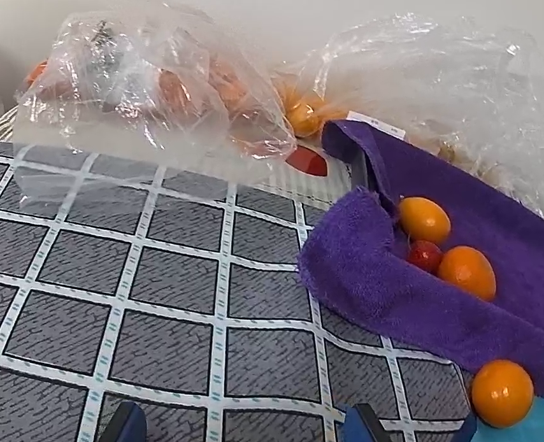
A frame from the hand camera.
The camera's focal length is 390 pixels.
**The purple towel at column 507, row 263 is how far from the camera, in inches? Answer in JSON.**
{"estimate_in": 11.6}

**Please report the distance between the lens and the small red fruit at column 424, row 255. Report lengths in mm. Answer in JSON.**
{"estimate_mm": 217}

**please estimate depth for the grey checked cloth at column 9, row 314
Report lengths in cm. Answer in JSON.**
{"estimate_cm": 12.7}

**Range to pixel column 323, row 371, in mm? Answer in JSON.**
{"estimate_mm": 148}

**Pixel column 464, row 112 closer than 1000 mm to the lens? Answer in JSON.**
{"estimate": true}

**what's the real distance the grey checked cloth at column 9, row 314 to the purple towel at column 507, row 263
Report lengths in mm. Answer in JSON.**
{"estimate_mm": 351}

